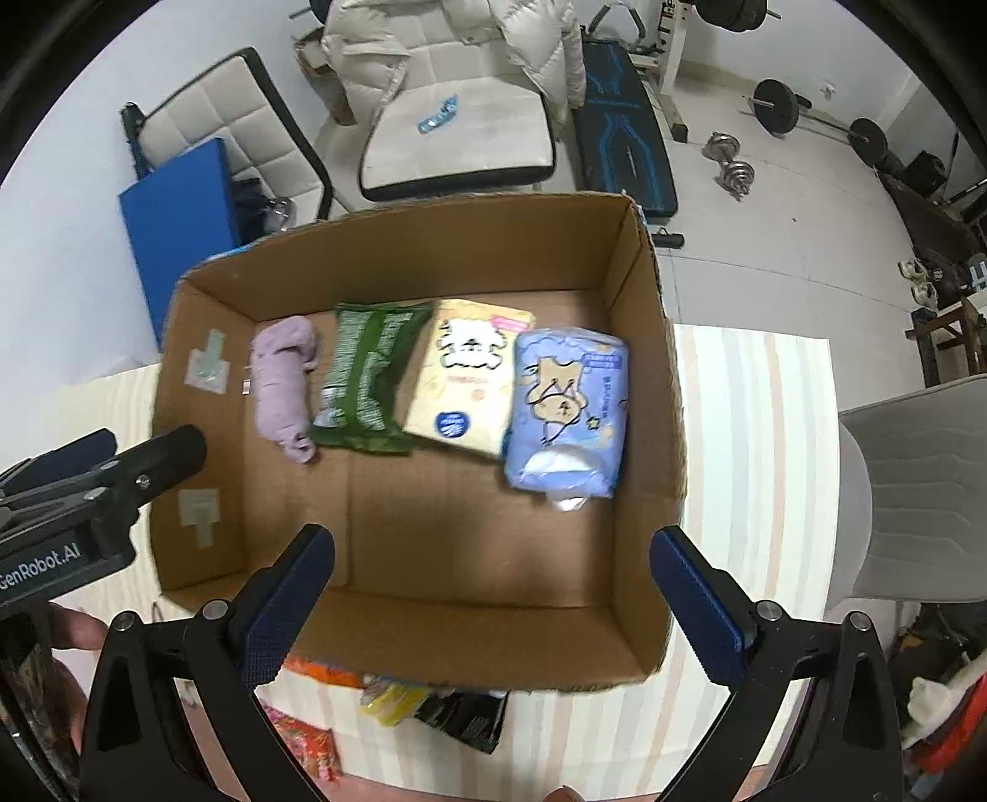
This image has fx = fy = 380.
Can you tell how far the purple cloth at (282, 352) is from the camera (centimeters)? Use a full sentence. The purple cloth at (282, 352) appears at a camera distance of 25.0cm.
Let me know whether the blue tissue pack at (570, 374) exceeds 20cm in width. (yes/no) no
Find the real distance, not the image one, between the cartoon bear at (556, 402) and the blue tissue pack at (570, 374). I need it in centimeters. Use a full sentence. The 3D distance between the cartoon bear at (556, 402) and the blue tissue pack at (570, 374) comes to 1.8cm.
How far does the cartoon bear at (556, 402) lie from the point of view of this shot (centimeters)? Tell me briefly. The cartoon bear at (556, 402) is at a depth of 21.8cm.
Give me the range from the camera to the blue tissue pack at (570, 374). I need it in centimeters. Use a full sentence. From the viewpoint of this photo, the blue tissue pack at (570, 374) is 21.6cm away.
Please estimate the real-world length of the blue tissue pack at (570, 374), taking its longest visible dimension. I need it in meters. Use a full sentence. The length of the blue tissue pack at (570, 374) is about 0.100m.
